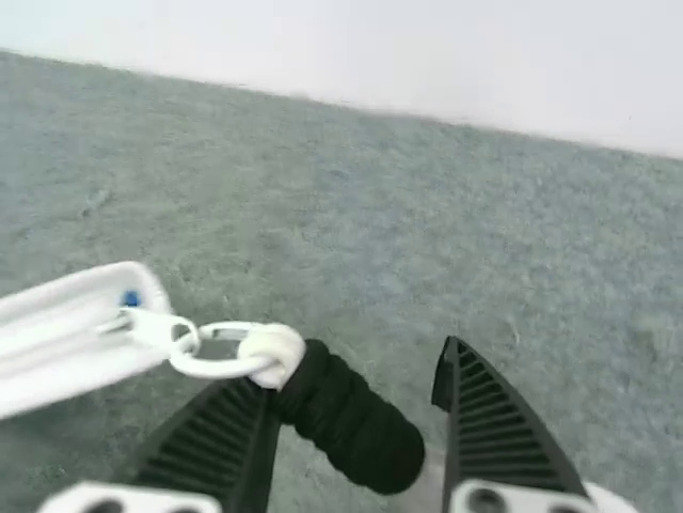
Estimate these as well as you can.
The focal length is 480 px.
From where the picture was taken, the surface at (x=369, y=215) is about 40.2 cm away.
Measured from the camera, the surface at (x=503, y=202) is 43.5 cm away.
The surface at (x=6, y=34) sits 46.0 cm from the camera.
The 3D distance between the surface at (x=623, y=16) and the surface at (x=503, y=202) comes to 17.2 cm.
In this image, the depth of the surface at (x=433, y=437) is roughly 30.0 cm.
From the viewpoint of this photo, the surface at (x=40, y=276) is 33.4 cm away.
